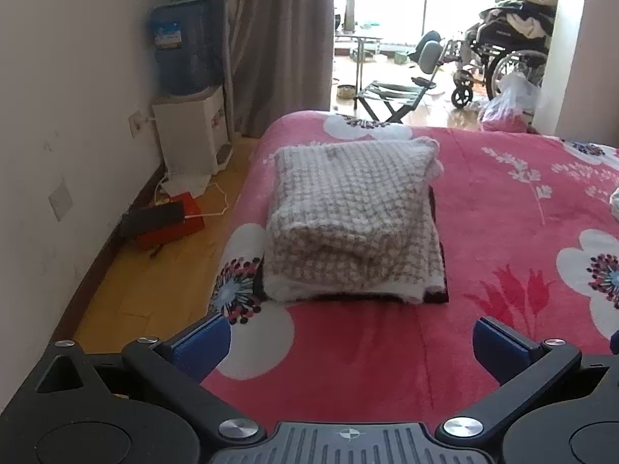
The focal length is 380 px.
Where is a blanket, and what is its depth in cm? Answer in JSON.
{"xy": [350, 223], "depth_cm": 40.1}
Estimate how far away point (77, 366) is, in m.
0.070
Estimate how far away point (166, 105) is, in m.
1.268
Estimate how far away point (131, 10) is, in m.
0.971
